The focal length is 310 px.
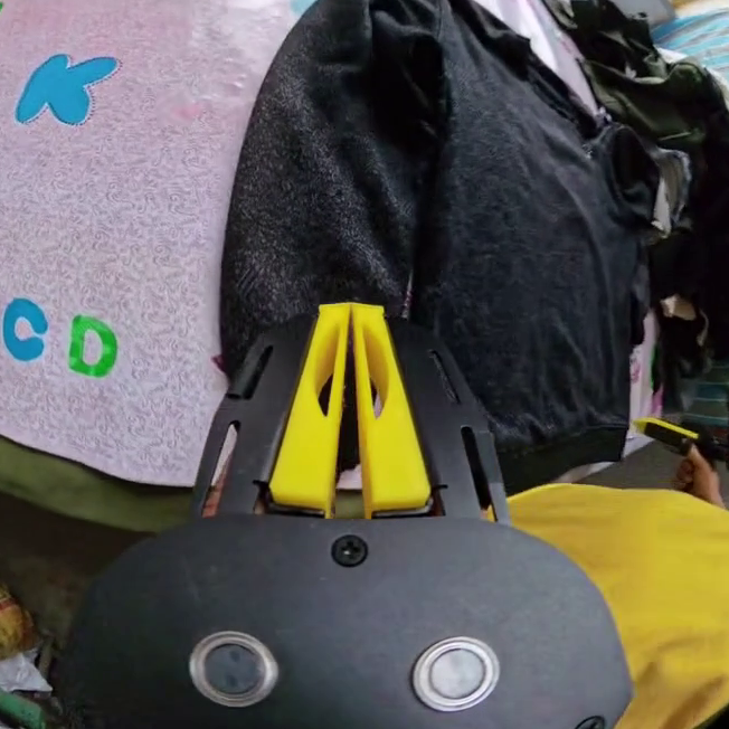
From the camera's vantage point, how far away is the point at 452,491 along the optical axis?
0.226 ft

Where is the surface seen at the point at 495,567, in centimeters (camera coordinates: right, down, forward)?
(2.5, 3.9, 5.1)

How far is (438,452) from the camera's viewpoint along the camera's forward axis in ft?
0.25

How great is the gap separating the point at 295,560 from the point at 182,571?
0.070 feet

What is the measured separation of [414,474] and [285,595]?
0.04 meters

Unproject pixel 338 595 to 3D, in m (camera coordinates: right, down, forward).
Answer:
(-0.004, 0.040, 0.047)

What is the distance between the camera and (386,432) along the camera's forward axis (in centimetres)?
8.0

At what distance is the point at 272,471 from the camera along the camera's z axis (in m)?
0.07

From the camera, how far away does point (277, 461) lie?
0.237 ft

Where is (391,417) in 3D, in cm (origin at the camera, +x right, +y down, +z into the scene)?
(0.7, 1.4, 8.3)

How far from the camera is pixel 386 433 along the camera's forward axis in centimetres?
8.0

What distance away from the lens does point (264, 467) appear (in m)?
0.07

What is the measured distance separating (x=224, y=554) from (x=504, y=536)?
5.3 centimetres

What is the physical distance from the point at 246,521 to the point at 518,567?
0.172ft

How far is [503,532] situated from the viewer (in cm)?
5.6

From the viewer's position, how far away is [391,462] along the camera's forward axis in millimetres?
74
